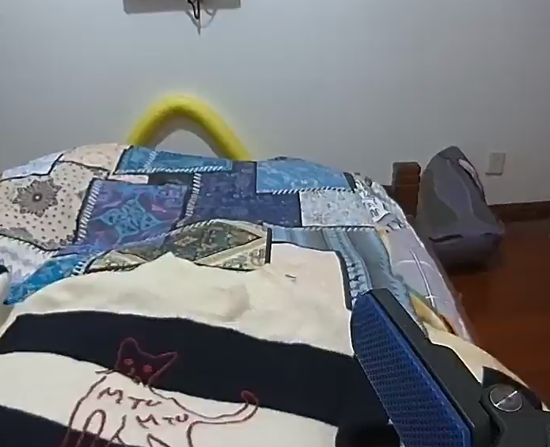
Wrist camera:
the surface at (219, 346) or the surface at (381, 154) nearer to camera
Use a full sentence.
When the surface at (219, 346) and the surface at (381, 154) are compared by distance to the camera, the closer is the surface at (219, 346).

From the camera's point of view, is the surface at (451, 214) more than 0.8 meters away? Return a boolean.
True

Which is nearer to the camera, would you say: the surface at (232, 10) or the surface at (420, 143)? Use a full sentence.
Of the surface at (232, 10) and the surface at (420, 143), the lower depth value goes to the surface at (232, 10).

How far does the camera sit from the surface at (204, 301)? Use a full sentence.
The distance from the camera to the surface at (204, 301) is 0.52 meters.

What's the z-distance of the surface at (446, 236) from the camera? Use a full sentence.
The estimated depth of the surface at (446, 236) from the camera is 1.53 meters.

Could you tell me how far apart the surface at (232, 10) and the surface at (446, 236) really are? Use a full sentence.
distance from the surface at (232, 10) to the surface at (446, 236) is roughly 1.04 meters

